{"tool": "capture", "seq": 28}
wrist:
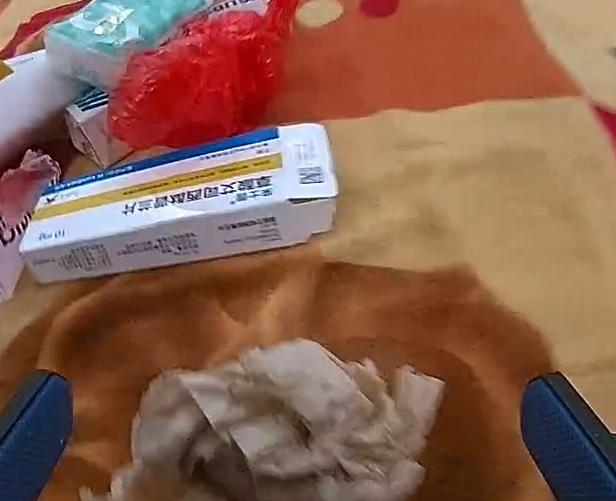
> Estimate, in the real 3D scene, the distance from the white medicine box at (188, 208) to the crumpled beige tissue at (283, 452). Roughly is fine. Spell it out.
one hundred four millimetres
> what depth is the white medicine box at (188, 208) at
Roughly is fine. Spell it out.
one hundred eighty-five millimetres
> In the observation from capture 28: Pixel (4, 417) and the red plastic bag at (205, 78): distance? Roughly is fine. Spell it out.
one hundred sixty-one millimetres
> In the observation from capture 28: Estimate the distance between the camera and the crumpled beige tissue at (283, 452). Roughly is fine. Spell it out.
one hundred six millimetres
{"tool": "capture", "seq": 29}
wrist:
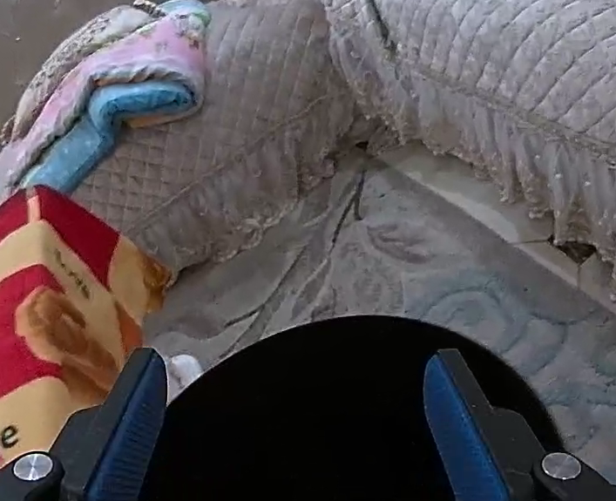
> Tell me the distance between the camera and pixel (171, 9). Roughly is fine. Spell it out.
one thousand one hundred twenty millimetres
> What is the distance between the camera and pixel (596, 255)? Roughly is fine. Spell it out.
seven hundred thirty-seven millimetres
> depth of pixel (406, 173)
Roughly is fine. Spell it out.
one thousand one hundred six millimetres
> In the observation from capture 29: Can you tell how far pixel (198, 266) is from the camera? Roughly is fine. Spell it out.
one thousand two hundred four millimetres
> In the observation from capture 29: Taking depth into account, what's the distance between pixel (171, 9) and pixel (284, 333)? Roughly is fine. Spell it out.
one thousand ninety-eight millimetres
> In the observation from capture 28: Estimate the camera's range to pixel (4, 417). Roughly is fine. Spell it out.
eighty-five millimetres
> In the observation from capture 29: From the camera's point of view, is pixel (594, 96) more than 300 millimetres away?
yes
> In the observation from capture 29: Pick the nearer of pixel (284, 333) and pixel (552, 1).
pixel (284, 333)
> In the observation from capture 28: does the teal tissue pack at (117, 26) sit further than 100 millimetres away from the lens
yes
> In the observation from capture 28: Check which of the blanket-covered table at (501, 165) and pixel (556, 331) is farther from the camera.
the blanket-covered table at (501, 165)
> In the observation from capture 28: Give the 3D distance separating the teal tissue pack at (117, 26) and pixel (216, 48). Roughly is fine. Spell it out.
fifty millimetres
